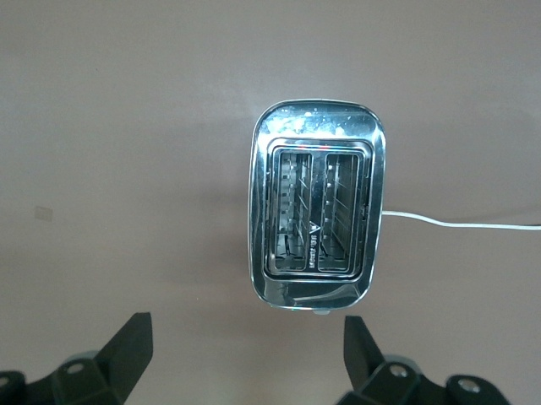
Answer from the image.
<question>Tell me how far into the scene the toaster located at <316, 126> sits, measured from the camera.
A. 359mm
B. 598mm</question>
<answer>A</answer>
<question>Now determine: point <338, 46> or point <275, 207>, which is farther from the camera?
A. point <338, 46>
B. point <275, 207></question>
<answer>A</answer>
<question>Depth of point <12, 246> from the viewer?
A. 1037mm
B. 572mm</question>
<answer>B</answer>
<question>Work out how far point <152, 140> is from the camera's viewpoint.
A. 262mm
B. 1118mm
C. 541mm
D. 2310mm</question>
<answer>C</answer>
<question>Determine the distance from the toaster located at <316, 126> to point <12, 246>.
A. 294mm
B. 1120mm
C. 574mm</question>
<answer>C</answer>
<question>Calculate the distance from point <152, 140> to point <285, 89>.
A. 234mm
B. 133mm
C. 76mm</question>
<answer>A</answer>
